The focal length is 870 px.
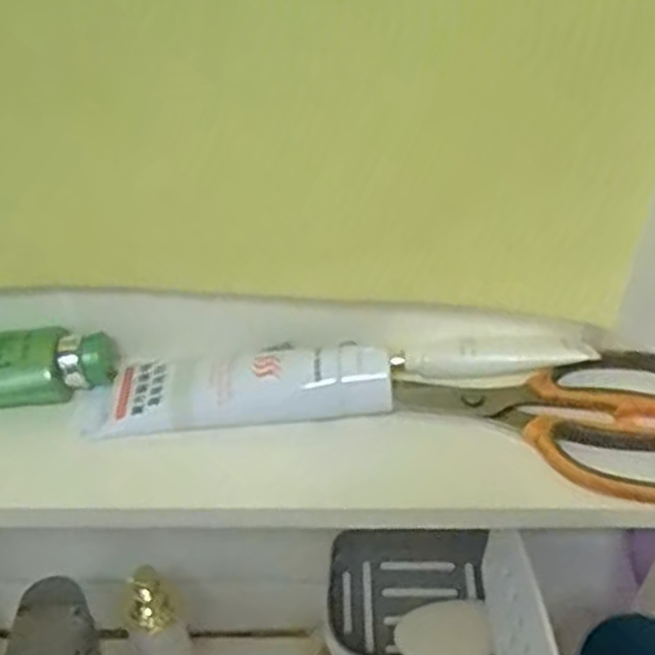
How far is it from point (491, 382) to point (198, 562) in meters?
0.295

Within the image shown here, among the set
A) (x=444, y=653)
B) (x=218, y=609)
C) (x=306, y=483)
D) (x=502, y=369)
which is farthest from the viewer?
(x=218, y=609)

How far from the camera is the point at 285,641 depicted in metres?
0.680

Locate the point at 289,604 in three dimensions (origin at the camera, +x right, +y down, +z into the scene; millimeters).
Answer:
(-30, 221, 674)

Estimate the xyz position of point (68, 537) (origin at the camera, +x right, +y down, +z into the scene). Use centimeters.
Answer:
(-18.5, 15.0, 60.9)

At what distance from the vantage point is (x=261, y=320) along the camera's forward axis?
44.6 cm

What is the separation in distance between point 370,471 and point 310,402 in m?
0.045

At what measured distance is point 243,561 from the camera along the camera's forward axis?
64.8 centimetres

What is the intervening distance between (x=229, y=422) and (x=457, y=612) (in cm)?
23.9

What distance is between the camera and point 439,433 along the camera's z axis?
1.415 ft

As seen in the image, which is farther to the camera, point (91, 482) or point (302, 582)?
point (302, 582)

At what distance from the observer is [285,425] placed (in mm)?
427

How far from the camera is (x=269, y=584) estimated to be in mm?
663

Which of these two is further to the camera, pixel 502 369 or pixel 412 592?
pixel 412 592

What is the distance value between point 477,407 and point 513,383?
26 mm

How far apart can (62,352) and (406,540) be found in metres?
0.274

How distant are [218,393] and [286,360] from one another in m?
0.038

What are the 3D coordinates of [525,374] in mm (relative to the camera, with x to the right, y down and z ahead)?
(103, 26, 458)

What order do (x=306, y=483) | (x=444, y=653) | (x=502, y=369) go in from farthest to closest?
(x=444, y=653), (x=502, y=369), (x=306, y=483)

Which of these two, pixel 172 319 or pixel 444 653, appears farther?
pixel 444 653

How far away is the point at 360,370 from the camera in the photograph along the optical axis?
0.423 meters

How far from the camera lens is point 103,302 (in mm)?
443

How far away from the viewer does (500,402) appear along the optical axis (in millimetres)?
445
